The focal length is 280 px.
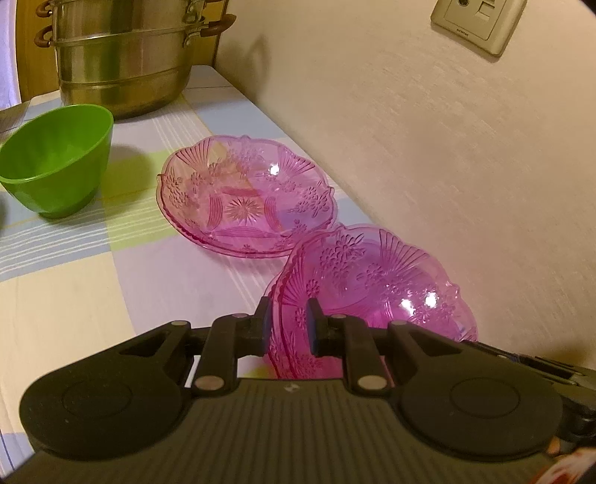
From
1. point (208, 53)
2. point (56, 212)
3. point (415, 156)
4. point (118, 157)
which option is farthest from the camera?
point (208, 53)

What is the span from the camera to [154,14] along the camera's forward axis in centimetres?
25.6

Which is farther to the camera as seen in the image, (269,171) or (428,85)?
(269,171)

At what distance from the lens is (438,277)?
0.217 metres

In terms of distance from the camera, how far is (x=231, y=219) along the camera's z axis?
29.1 centimetres

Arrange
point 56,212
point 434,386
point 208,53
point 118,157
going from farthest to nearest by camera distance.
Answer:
point 208,53 → point 118,157 → point 56,212 → point 434,386

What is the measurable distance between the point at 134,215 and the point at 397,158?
30.1 cm

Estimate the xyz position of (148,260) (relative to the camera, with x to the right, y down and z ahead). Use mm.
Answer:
(-132, 23, 233)

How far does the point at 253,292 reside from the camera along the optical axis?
9.59 inches

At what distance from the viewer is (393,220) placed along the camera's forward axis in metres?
0.332

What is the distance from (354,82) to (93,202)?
0.349m

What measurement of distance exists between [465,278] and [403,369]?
0.252 meters

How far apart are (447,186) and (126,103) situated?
452 mm

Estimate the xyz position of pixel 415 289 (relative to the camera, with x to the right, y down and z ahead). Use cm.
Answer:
(10.8, 4.6, 22.2)

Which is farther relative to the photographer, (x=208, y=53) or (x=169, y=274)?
(x=208, y=53)

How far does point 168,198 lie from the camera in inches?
9.69

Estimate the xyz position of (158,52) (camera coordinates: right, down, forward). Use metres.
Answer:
(-0.195, -0.271, 0.311)

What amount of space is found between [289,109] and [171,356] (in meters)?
0.441

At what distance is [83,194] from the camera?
22.7 cm

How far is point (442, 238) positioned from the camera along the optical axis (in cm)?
28.1

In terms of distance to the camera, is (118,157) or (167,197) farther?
(118,157)

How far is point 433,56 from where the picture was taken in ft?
0.721

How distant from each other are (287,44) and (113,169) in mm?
336
